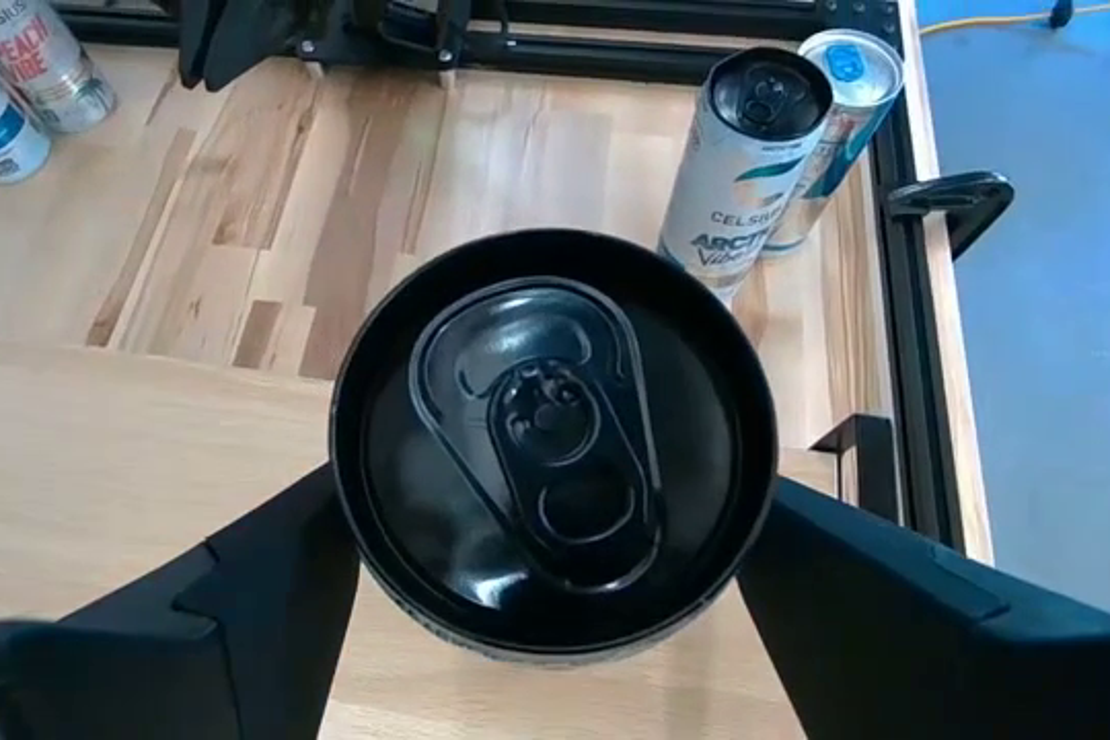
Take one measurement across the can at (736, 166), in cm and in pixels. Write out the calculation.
True size ≈ 5.4 cm
Edges: (687, 141), (790, 193)
Size in the image = √((790 - 687)² + (193 - 141)²) = 115 px
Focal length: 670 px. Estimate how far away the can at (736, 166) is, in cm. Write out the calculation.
Depth = focal length × true size / size in the image = 670 × 5.4 / 115 = 31.5 cm
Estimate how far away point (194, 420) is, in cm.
25.4
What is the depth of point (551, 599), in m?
0.084
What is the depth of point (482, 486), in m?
0.085
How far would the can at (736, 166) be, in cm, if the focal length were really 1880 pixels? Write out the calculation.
Depth = focal length × true size / size in the image = 1880 × 5.4 / 115 = 88.3 cm
